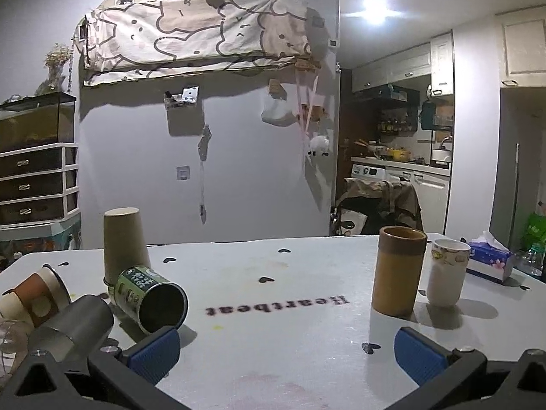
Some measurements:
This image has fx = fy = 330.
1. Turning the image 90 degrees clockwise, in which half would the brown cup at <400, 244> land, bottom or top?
bottom
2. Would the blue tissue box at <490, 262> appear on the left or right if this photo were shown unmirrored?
right
